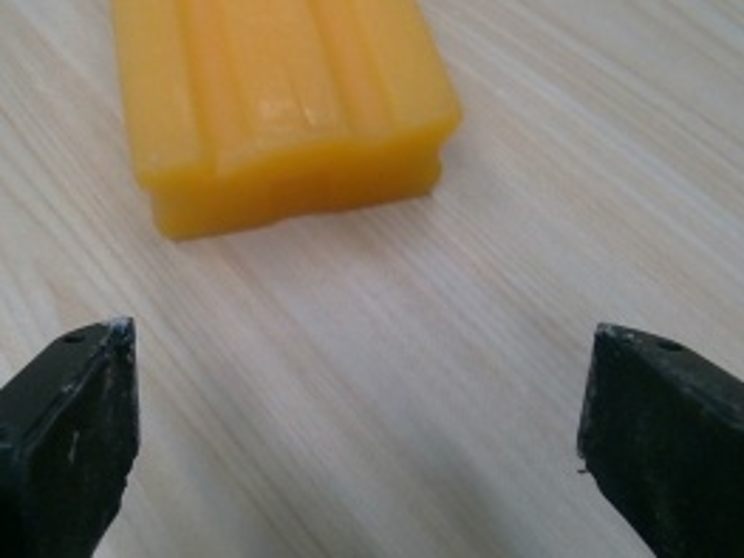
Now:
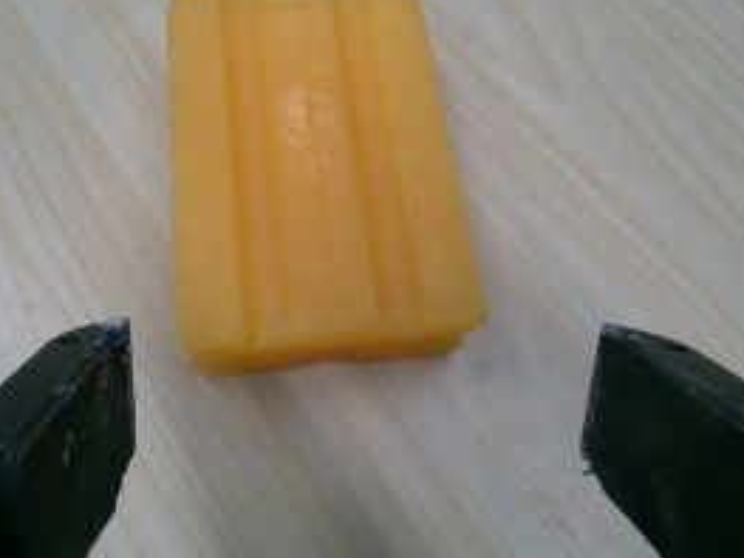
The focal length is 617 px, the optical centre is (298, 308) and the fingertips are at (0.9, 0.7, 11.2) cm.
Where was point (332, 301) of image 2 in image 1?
[293, 111]
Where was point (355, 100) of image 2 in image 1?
out of view
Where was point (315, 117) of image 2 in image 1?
out of view
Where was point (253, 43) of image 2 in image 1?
out of view
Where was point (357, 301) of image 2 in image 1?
[321, 109]
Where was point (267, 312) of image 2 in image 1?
[225, 134]
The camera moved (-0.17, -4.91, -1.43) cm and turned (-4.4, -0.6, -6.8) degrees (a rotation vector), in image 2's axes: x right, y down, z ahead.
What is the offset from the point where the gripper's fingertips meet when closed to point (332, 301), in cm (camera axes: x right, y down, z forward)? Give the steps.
In image 1: (293, 111)
Lens distortion: small
Without the rotation = (293, 111) rotated by (4.4, 0.6, 6.8) degrees = (326, 59)
Parallax in y = 59 - 301 = -242 px
Pixels from centre = 59 - 308 = -249 px
Depth = (focal length * move down - pixels from centre * move ahead) / parallax = (617 * (-4.91) - (-249) * (-1.43)) / (-242) = (-3029.47 - 356.07) / (-242) = -3385.54 / (-242) = 14.0 cm
Right of the camera = (x - centre x) * depth / focal length = (332 - 298) * 14.0 / 617 = 0.8 cm
Down from the camera = (y - centre y) * depth / focal length = (301 - 308) * 14.0 / 617 = -0.2 cm
Offset = (right, down, depth) - fingertips = (0.8, -0.2, 14.0) - (0.9, 0.7, 11.2) = (-0.1, -0.9, 2.8) cm
Between the fingers? no
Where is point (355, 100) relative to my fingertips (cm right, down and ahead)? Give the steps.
In image 1: out of view, so can't triangulate
Estimated depth ≈ 16.0 cm
Right of the camera = (x - centre x) * depth / focal length = (355 - 298) * 16.0 / 617 = 1.5 cm
Down from the camera = (y - centre y) * depth / focal length = (100 - 308) * 16.0 / 617 = -5.4 cm
Offset = (right, down, depth) - fingertips = (1.5, -5.4, 16.0) - (0.9, 0.7, 11.2) = (0.6, -6.1, 4.8) cm
Between the fingers? no
